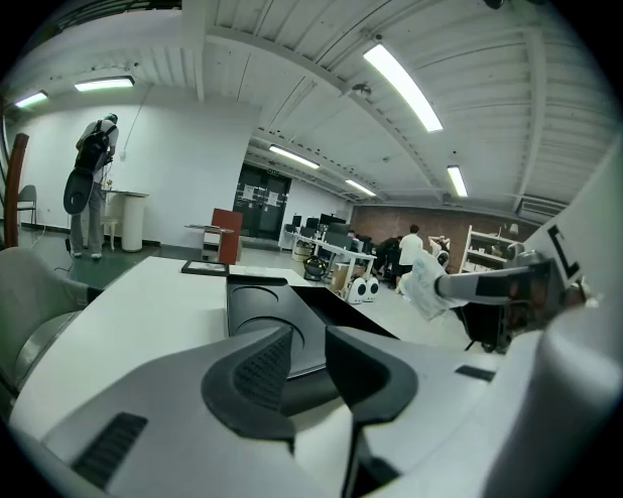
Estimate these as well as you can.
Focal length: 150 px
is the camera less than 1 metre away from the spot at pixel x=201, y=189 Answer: no
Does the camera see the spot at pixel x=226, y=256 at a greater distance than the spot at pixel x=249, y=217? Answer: no
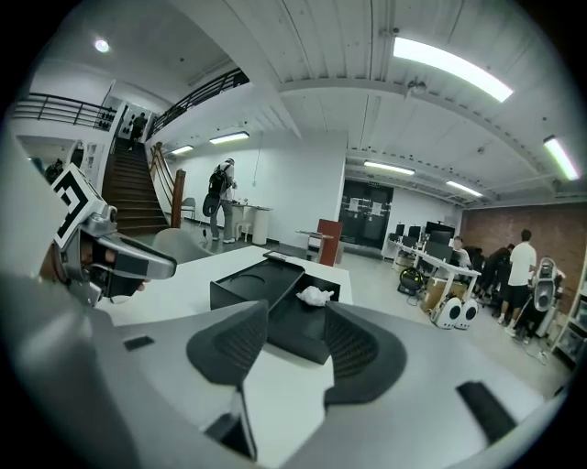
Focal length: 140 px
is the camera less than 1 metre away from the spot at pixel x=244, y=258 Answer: yes
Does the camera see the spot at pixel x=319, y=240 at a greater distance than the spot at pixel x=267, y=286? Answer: yes
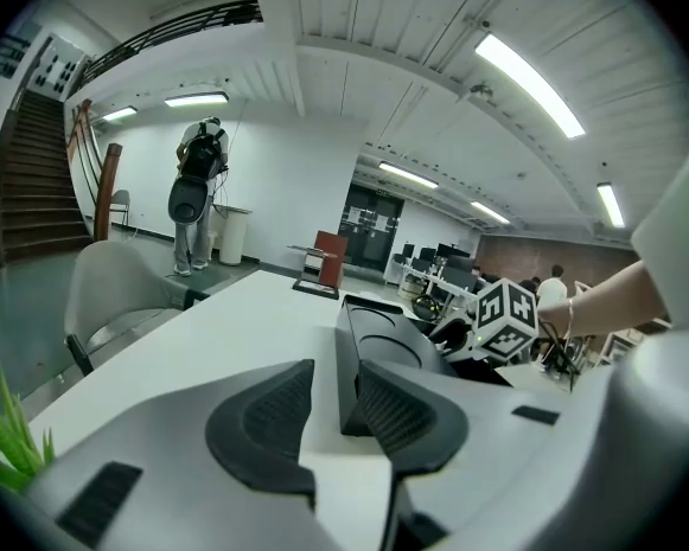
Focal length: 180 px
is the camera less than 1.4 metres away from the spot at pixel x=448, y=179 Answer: no
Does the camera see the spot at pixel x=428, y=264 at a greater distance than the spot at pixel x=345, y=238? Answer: yes
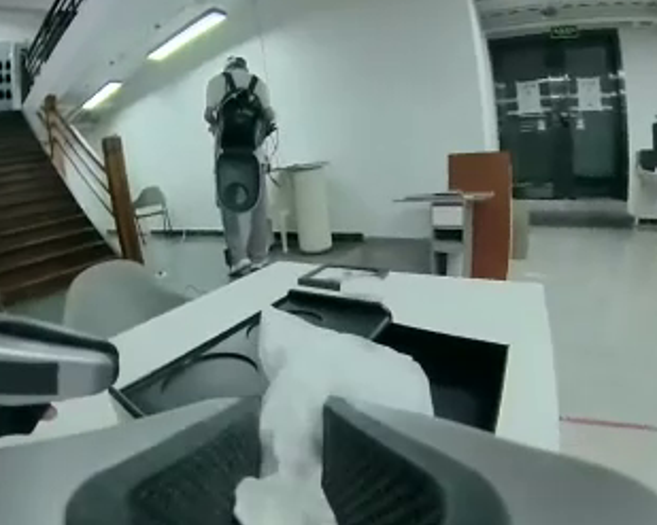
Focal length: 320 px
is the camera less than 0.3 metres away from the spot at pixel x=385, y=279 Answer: no
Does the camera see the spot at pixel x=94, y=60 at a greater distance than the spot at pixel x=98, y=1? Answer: yes
